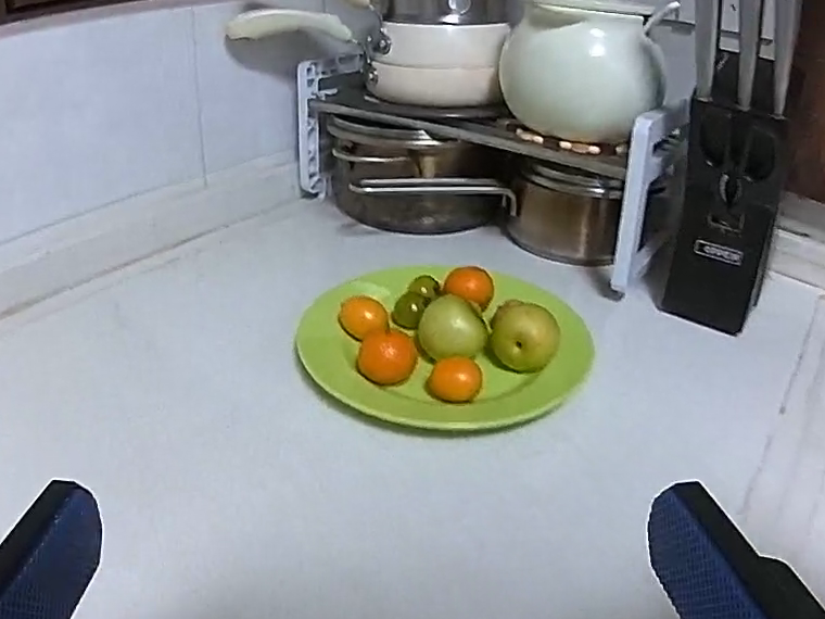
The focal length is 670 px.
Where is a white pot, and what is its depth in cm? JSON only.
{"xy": [584, 71], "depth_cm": 51.8}
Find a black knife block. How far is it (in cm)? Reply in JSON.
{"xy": [735, 164], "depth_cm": 46.8}
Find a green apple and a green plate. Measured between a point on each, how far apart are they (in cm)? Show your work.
Green apple: pixel (523, 330), depth ≈ 45.9 cm
Green plate: pixel (511, 400), depth ≈ 43.5 cm
Difference in the image plane ≈ 4.7 cm
Depth difference = 45.9 − 43.5 = 2.4 cm
Straight-line distance = √(difference in the image plane² + depth difference²) = √(4.7² + 2.4²) = 5.3 cm
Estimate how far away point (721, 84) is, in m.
0.455
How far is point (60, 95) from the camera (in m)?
0.544
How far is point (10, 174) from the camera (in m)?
0.532
